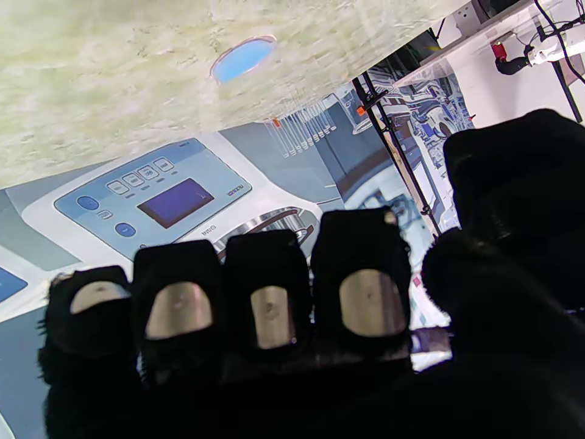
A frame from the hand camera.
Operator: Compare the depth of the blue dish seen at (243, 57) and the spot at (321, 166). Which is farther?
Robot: spot at (321, 166)
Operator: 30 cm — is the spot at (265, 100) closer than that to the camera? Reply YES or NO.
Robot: NO.
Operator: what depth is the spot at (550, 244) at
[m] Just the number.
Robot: 0.115
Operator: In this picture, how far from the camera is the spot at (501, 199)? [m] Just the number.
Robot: 0.127
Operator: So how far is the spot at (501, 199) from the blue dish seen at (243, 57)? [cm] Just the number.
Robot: 35.6
